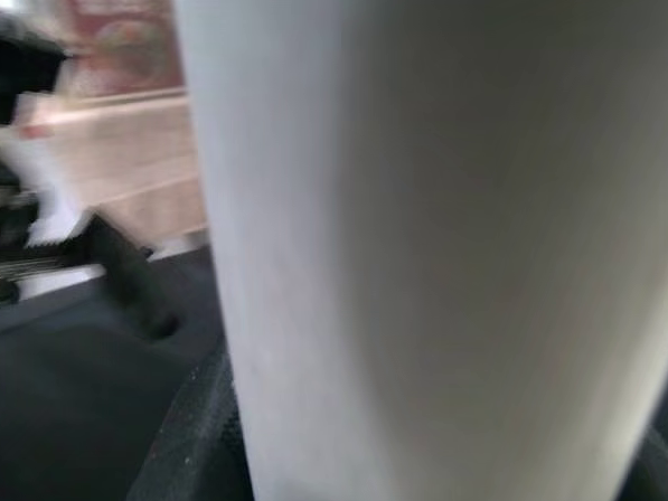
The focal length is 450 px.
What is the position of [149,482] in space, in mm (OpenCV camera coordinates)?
(-24, 31, 61)

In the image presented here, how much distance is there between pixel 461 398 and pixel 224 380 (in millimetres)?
36

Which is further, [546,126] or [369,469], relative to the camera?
[369,469]

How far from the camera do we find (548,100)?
4.0 centimetres

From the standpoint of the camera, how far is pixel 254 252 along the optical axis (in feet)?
0.180

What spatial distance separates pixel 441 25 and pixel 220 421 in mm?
59

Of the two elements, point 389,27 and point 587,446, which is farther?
point 587,446

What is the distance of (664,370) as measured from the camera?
0.058 meters

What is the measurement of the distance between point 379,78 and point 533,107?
0.046 ft

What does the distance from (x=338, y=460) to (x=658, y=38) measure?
5.8cm

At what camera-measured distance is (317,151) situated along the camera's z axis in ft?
0.148

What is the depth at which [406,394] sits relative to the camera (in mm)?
54

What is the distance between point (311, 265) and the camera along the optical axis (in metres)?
0.051

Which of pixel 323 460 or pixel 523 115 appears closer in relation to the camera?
pixel 523 115

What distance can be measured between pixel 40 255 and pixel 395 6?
188mm

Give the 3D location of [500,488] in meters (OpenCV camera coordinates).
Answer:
(0.022, 0.032, 0.061)

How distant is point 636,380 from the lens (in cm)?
5.6

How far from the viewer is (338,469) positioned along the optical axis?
62 millimetres

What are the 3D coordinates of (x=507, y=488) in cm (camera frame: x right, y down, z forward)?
(2.3, 3.2, 6.1)

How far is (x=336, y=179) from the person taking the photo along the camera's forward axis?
46 mm
